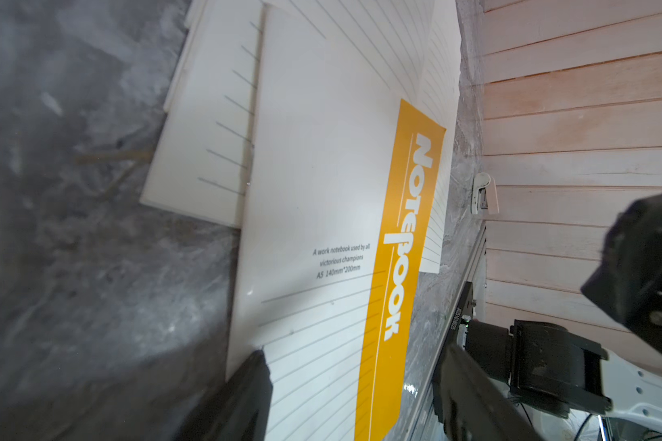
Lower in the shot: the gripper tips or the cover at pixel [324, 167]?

the gripper tips

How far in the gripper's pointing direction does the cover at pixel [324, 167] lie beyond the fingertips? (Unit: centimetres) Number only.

5

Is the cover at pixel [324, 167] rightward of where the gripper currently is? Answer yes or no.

no

